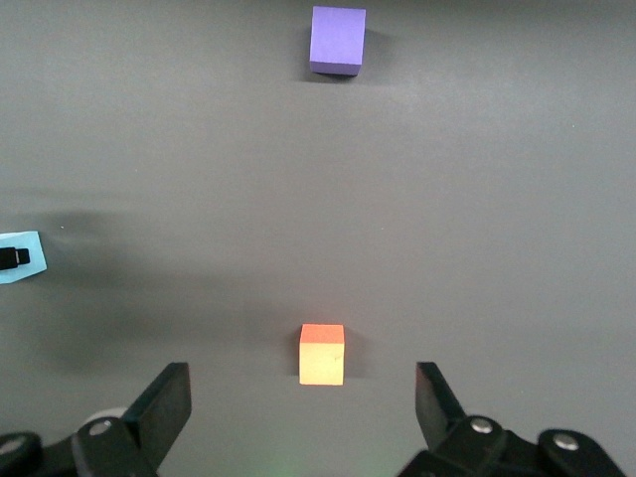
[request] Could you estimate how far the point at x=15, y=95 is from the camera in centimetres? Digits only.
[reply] 52.1
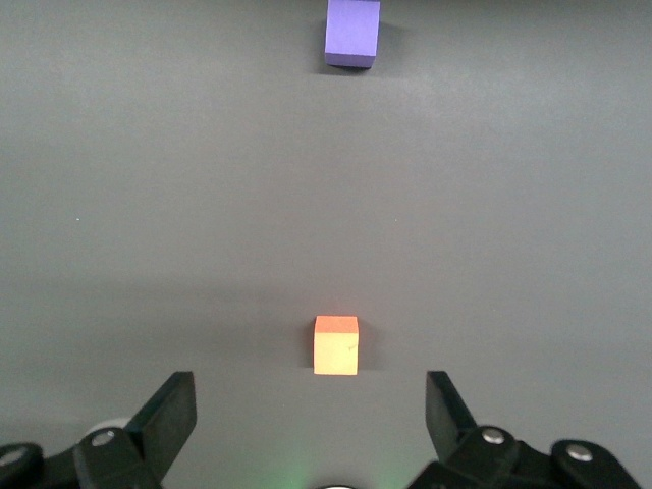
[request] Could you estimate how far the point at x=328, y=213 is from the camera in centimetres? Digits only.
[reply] 56.1
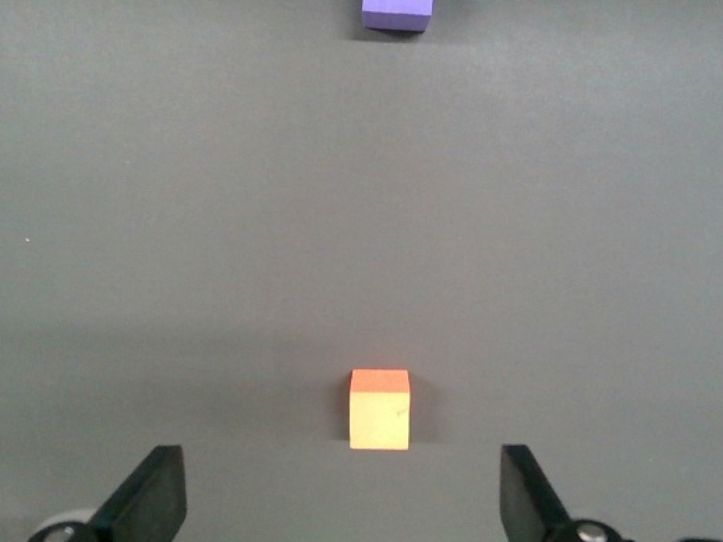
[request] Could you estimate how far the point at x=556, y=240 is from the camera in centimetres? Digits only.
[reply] 55.8
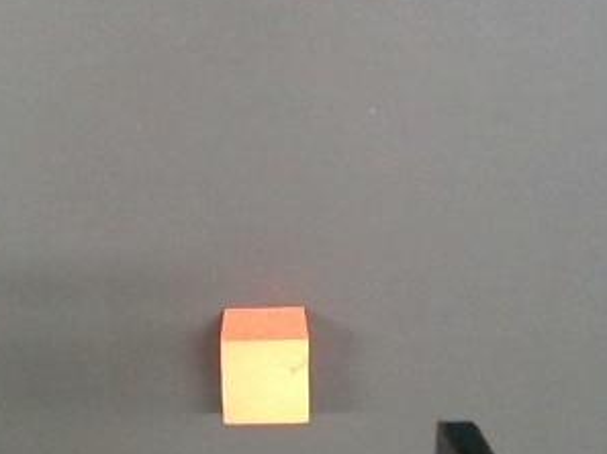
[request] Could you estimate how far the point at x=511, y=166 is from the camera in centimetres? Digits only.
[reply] 58.2
